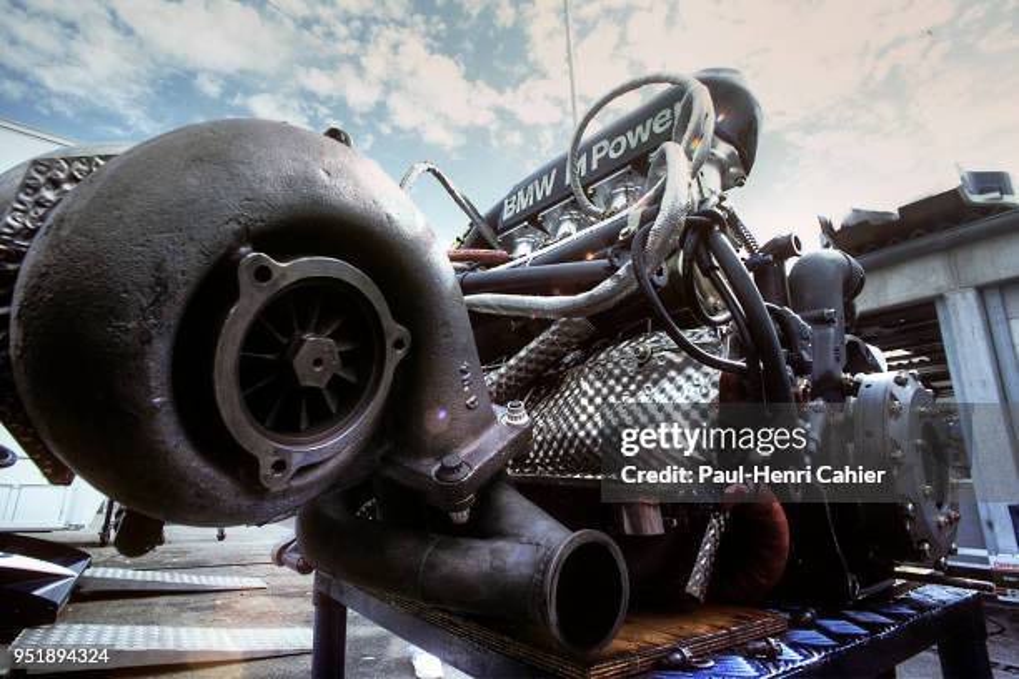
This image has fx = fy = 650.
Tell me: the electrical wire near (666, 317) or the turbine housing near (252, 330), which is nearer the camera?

The turbine housing.

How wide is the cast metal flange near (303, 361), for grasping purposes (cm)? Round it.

11 centimetres.

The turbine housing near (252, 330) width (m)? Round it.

0.24 metres.

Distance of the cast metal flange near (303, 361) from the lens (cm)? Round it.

31 centimetres.

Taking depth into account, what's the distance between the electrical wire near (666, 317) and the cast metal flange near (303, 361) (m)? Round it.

0.25 metres.

